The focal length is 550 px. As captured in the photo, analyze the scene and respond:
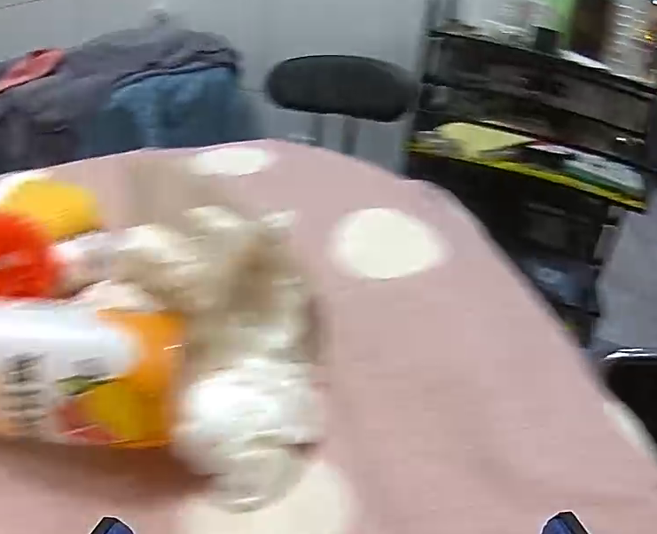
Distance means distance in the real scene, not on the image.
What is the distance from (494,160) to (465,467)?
1.757 feet

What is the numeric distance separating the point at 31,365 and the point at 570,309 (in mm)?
771

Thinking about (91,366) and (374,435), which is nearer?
(91,366)

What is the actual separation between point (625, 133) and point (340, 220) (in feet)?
1.882

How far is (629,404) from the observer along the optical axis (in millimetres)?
383

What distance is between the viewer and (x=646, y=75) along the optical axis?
0.673m

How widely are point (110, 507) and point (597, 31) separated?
33.26 inches

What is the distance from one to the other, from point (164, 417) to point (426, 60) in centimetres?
67.7

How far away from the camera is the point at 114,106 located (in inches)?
31.91

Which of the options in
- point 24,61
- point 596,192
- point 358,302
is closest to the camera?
point 358,302

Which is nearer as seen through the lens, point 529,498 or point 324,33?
point 529,498

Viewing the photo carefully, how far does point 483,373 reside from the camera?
243 millimetres

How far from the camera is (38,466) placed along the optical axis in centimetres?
20.3

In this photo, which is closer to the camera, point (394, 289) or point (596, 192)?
point (394, 289)

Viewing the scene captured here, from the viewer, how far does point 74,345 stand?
0.198 metres

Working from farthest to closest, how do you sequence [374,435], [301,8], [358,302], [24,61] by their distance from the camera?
[301,8] > [24,61] > [358,302] > [374,435]

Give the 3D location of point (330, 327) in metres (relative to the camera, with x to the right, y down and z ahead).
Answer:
(0.001, 0.032, 0.288)

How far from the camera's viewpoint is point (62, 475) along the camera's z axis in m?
0.204

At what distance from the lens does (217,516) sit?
0.198 metres

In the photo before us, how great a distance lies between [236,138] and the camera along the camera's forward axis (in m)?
1.186

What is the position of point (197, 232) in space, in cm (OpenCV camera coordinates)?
(-5.7, -1.6, 23.6)

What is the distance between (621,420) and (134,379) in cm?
22.1

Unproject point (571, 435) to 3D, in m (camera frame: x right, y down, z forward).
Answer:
(0.104, 0.068, 0.208)
